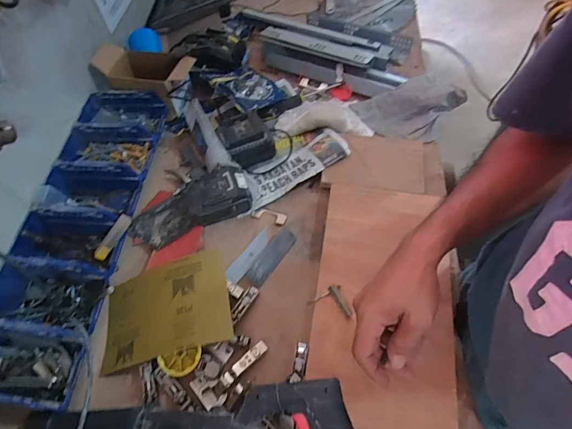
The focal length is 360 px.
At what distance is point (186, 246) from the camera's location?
609 mm

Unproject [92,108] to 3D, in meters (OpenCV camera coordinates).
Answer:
(-0.412, -0.227, 0.717)

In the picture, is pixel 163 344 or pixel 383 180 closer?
pixel 163 344

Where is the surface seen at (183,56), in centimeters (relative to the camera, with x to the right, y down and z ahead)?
(-21.7, -33.3, 73.1)

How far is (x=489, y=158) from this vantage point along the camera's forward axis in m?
0.43

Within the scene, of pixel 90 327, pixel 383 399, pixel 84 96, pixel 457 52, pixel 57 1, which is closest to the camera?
pixel 383 399

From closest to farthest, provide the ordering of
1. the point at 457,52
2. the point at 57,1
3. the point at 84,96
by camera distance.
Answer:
the point at 57,1, the point at 84,96, the point at 457,52

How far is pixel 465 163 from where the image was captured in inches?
63.42

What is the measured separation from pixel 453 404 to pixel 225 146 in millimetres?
516

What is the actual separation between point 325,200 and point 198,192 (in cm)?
22.8

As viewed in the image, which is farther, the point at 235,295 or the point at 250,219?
the point at 250,219

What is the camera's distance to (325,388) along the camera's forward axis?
384 millimetres

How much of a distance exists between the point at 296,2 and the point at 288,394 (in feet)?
3.10

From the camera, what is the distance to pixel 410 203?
2.044 ft

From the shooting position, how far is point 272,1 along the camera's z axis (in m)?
0.95

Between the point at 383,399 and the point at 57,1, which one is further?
the point at 57,1

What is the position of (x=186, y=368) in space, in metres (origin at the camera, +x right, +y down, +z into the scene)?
(-0.139, 0.214, 0.481)

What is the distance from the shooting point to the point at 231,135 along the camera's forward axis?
669 mm

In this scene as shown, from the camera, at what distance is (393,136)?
714mm

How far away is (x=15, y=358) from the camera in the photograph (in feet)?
1.65

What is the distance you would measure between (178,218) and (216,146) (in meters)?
0.15

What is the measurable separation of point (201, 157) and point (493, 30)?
6.655ft

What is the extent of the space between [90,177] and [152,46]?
1.379 ft
